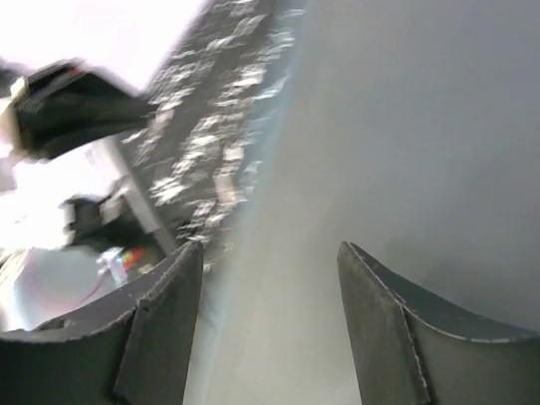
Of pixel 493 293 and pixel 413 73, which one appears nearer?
pixel 493 293

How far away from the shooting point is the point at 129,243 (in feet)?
2.379

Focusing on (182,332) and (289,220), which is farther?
(289,220)

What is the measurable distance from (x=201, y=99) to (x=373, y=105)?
597mm

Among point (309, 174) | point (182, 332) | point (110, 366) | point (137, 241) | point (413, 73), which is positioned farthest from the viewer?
point (137, 241)

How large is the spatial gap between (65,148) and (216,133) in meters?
0.363

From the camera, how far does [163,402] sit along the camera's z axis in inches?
3.77

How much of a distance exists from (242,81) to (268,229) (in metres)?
0.527

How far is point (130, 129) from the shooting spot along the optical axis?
1.308 ft

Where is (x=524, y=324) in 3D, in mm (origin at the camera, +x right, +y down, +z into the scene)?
(95, 46, 144)

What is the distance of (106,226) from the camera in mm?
665

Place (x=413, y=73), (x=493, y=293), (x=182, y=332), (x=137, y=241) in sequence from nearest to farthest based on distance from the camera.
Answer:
(x=182, y=332)
(x=493, y=293)
(x=413, y=73)
(x=137, y=241)

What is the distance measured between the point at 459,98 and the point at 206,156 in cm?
57.2

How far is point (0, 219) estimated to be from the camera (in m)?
0.574

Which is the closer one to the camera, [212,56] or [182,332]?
[182,332]

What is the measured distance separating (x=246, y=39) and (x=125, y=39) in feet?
0.894

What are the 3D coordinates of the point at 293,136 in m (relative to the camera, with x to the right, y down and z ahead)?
(0.014, -0.039, 0.232)

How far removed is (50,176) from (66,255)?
199 millimetres

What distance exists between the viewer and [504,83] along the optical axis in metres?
0.166

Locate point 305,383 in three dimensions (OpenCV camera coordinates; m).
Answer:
(0.017, 0.089, 0.192)

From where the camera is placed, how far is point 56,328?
0.233 feet

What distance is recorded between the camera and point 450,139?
0.175 meters

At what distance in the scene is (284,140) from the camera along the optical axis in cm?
23.5
